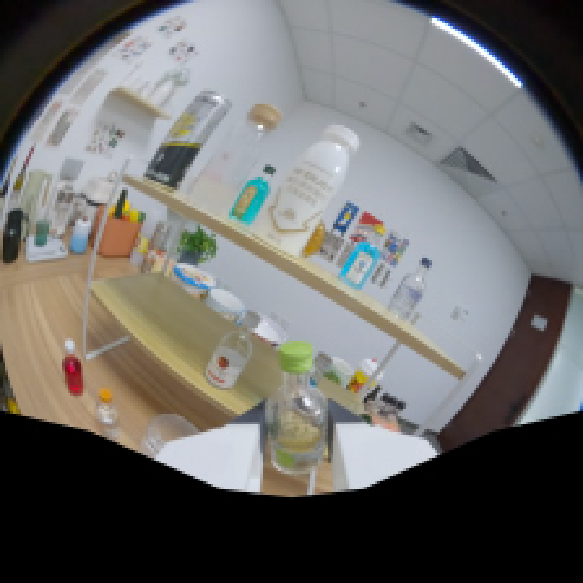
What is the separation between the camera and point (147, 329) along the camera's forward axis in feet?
0.830

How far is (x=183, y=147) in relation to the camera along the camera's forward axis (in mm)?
204

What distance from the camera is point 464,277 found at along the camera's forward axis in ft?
5.950

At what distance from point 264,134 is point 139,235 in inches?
27.54

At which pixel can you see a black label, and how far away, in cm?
(183, 136), 19.7 cm

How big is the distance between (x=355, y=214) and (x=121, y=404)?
6.619 feet

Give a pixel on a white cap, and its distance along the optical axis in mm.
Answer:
(342, 139), 183 mm

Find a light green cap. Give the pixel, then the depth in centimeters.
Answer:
(295, 357), 9.7 centimeters

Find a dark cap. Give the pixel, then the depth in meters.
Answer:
(425, 261), 0.290 meters

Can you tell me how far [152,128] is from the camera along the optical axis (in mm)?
723

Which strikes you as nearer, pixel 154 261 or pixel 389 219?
pixel 154 261

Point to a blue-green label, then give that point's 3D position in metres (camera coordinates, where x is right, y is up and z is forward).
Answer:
(251, 196), at (-0.059, 0.141, 0.307)

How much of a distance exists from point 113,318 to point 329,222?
1.918 meters

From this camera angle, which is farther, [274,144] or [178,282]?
[274,144]

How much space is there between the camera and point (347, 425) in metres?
0.092

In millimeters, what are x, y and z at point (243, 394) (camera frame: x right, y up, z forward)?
(-59, -123, 254)

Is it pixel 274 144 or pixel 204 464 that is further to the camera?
pixel 274 144

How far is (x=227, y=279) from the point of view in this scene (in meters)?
2.143

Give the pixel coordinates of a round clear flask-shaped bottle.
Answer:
[232, 357]

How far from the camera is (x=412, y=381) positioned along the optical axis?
204.9cm

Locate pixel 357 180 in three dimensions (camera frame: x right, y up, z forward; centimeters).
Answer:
(60.5, 102.8, 184.0)

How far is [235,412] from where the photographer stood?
0.720 feet

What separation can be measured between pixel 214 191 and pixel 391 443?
0.809 ft
